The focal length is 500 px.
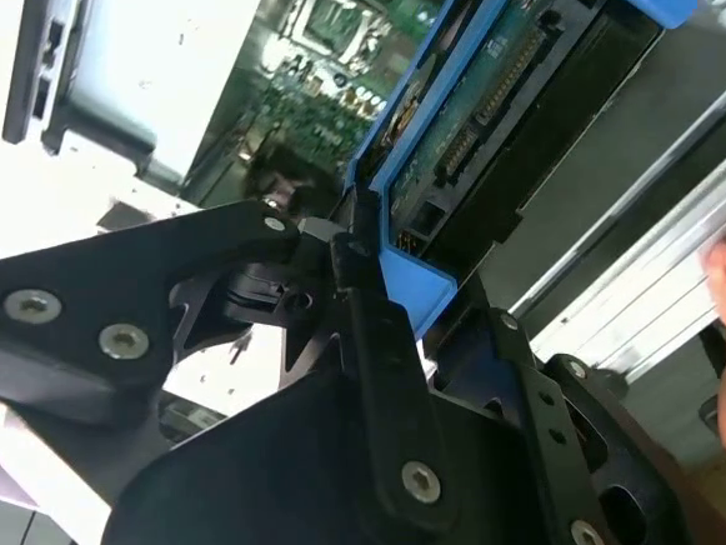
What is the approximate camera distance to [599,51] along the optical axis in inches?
4.10

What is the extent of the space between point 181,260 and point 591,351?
1.948 feet

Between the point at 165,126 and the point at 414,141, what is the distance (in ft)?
0.68

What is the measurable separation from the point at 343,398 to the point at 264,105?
393 mm

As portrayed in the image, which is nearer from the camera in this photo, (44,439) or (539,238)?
(44,439)

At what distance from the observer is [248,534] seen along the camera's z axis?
0.186 ft

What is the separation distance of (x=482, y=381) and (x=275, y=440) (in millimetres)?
56

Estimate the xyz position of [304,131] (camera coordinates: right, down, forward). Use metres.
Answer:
(-0.052, -0.125, 0.439)

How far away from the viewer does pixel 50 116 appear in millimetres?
289

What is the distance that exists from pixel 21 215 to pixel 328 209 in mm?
374

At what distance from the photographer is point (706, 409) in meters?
0.72

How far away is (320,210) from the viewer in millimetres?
363

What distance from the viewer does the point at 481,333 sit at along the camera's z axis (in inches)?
4.71

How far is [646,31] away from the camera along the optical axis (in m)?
0.10

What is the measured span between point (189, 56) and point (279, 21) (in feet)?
0.35

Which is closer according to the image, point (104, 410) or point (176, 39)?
point (104, 410)

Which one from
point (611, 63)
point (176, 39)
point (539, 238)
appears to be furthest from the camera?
point (539, 238)

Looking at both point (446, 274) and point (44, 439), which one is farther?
point (446, 274)

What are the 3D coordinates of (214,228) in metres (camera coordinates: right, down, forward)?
(-0.029, -0.009, 0.098)

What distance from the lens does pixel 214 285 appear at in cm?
10.0

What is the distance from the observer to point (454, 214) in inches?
5.03

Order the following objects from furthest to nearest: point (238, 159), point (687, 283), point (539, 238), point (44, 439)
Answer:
point (687, 283), point (238, 159), point (539, 238), point (44, 439)

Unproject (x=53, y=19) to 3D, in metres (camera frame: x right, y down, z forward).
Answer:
(-0.162, -0.132, 0.258)
